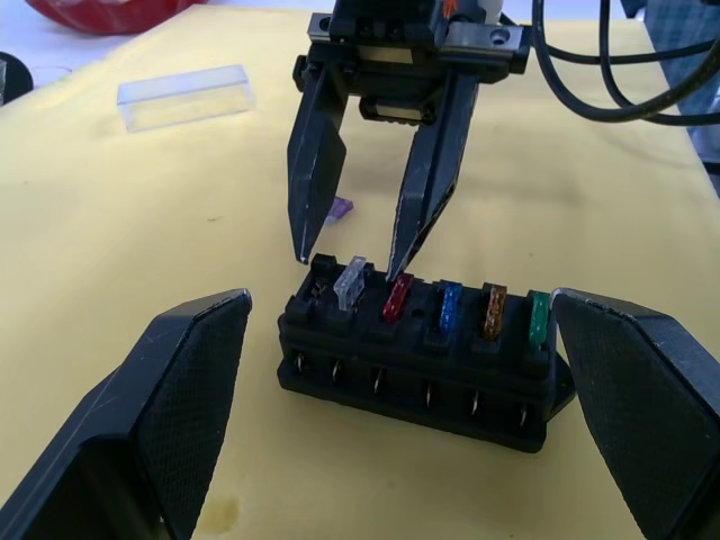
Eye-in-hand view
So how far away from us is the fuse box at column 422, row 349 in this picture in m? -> 0.144 meters
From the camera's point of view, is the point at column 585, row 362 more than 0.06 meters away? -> Yes
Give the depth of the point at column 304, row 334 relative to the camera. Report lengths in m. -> 0.154 meters
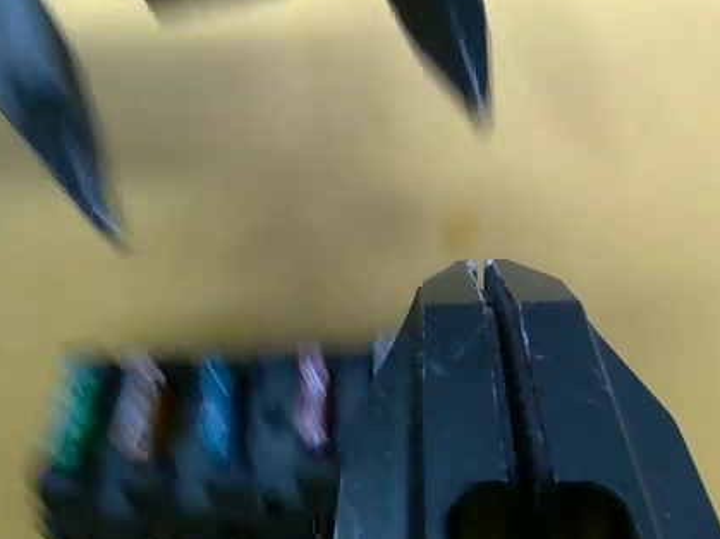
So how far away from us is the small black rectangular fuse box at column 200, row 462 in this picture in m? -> 0.134 meters
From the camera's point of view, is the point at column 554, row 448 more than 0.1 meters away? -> No
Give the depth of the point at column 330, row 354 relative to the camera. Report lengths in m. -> 0.150 meters
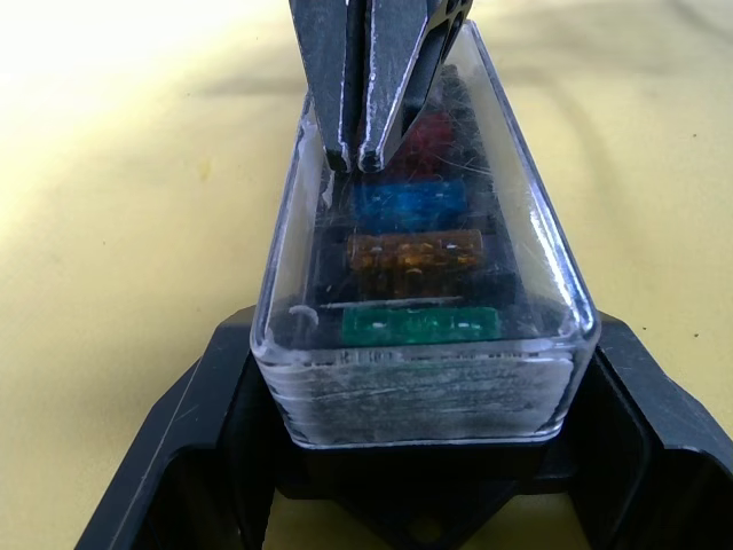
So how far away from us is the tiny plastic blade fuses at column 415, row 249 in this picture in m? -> 0.066 meters
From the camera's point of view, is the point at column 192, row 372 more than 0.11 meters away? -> No
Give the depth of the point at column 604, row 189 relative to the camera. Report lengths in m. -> 0.133 meters
